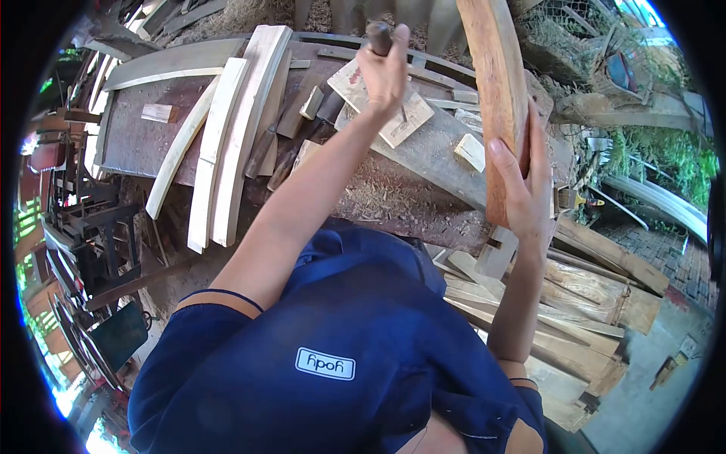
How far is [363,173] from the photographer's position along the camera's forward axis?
596 millimetres

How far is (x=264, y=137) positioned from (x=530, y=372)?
1.53 metres

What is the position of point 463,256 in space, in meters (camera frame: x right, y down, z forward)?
(0.570, 0.163, 1.327)

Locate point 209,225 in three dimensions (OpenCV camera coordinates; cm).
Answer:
(-46.5, -1.2, 55.8)

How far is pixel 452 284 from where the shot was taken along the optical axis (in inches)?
48.18

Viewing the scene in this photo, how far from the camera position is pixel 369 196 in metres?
0.61

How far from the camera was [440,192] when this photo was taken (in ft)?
2.03

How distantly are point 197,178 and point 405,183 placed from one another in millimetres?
578

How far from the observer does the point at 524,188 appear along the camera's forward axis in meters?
0.18

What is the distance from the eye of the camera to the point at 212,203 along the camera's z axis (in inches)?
21.07

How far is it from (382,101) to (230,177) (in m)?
0.44

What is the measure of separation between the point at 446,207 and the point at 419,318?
50.7 centimetres

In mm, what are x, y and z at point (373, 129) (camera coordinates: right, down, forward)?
(4, -125, 273)

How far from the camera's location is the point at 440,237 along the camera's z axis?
0.66 m

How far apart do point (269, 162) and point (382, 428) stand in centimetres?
58.8

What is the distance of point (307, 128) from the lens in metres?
0.54

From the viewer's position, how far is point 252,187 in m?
0.58
